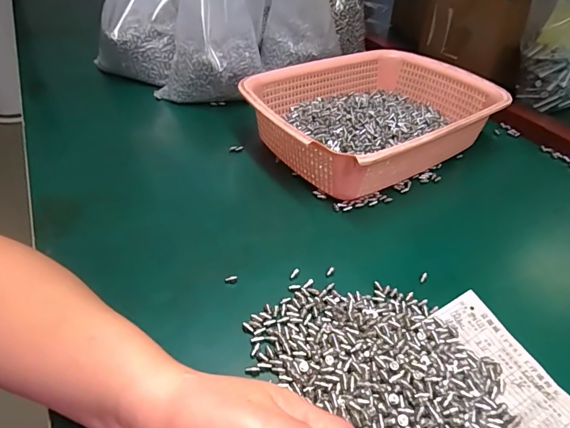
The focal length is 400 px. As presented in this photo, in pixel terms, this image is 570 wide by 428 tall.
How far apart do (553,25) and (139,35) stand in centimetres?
58.8

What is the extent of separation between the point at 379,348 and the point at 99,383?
0.582 ft

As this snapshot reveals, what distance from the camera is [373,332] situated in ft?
0.949

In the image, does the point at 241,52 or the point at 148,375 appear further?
the point at 241,52

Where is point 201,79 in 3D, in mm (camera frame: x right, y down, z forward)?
(-112, -181, 540)

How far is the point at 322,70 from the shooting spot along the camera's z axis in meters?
0.538

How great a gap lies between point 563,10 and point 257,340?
1.990 feet

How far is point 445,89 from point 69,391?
1.784 ft

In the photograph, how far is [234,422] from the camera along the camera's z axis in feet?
0.579

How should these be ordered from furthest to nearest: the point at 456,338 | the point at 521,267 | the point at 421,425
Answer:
the point at 521,267 > the point at 456,338 > the point at 421,425

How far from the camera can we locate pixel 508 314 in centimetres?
51.2

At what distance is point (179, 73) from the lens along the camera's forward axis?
54.7 cm

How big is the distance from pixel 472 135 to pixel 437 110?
9.4cm

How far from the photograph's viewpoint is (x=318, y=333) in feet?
0.971

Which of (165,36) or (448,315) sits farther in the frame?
(165,36)

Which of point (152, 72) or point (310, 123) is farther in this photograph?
point (152, 72)

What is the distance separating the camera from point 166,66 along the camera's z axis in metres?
0.596

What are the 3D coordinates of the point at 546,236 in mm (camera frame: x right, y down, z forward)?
(335, 29, 502)

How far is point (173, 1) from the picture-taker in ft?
1.871

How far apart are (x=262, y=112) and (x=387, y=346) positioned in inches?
10.19

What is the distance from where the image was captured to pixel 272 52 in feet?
2.015

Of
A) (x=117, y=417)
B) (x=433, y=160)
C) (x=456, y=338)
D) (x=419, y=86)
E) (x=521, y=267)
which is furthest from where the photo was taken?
(x=419, y=86)

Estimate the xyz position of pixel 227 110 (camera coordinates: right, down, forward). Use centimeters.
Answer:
(-8.4, -15.1, 58.2)
